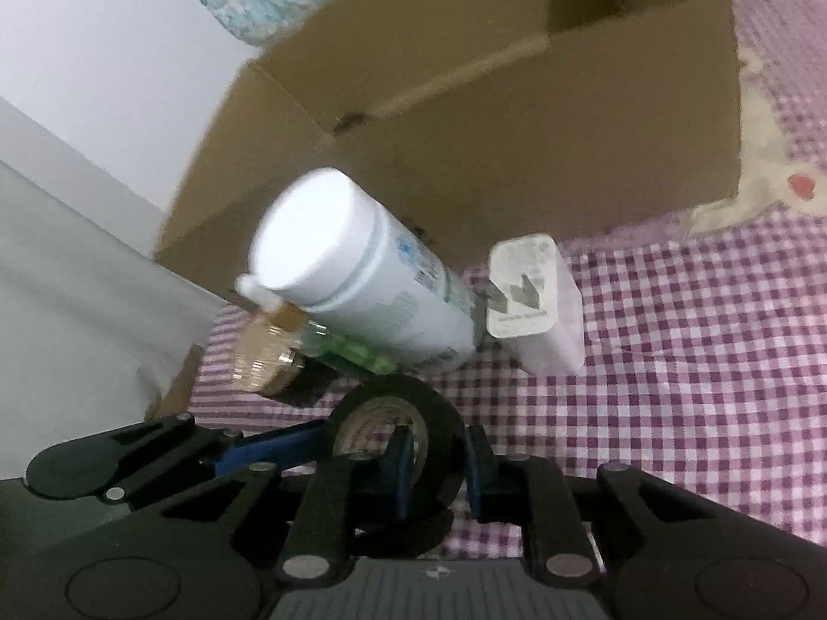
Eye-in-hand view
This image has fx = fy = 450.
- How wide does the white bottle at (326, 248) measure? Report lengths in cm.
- Best guess: 5 cm.
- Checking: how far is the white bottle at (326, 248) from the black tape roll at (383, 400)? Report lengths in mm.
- Estimated: 54 mm.
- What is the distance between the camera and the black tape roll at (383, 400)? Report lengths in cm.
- Its depth is about 15 cm.
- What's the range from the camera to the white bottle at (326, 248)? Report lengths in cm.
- The white bottle at (326, 248) sits about 14 cm away.
